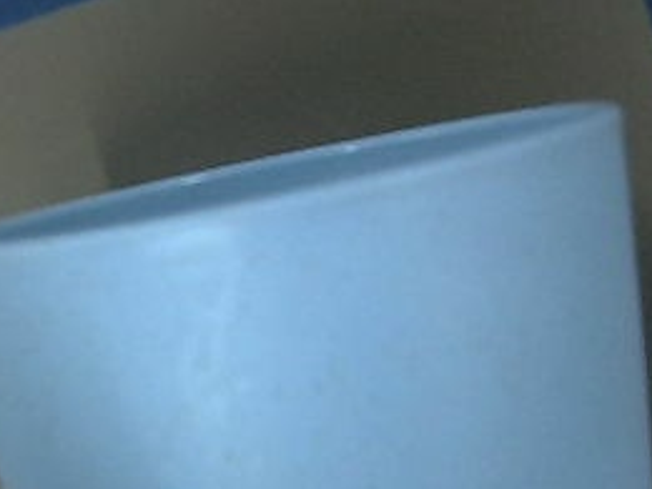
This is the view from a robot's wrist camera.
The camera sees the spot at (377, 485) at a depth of 108 millimeters.
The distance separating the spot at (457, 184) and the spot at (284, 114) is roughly 75 millimeters.
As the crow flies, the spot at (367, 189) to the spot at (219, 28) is 81 millimeters.
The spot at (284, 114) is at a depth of 179 millimeters.
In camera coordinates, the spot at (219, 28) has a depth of 178 millimeters.
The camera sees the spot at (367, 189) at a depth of 104 millimeters.
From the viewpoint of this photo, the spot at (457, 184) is 107 millimeters away.
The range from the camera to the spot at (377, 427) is 107 millimeters.
